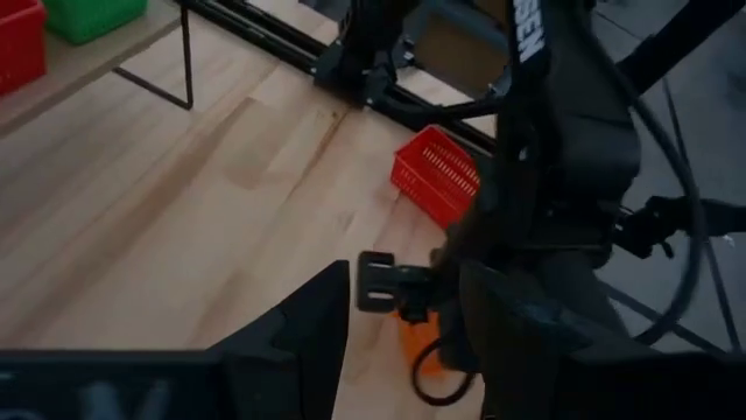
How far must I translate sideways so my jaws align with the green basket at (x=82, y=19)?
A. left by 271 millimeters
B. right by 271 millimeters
A. left by 271 millimeters
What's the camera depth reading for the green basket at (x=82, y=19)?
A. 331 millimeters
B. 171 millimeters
A. 331 millimeters
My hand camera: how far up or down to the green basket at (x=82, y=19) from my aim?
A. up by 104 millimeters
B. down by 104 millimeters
A. up by 104 millimeters
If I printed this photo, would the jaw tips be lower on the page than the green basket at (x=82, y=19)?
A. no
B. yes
B. yes
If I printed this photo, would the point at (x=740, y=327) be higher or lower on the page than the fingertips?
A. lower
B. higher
A. lower
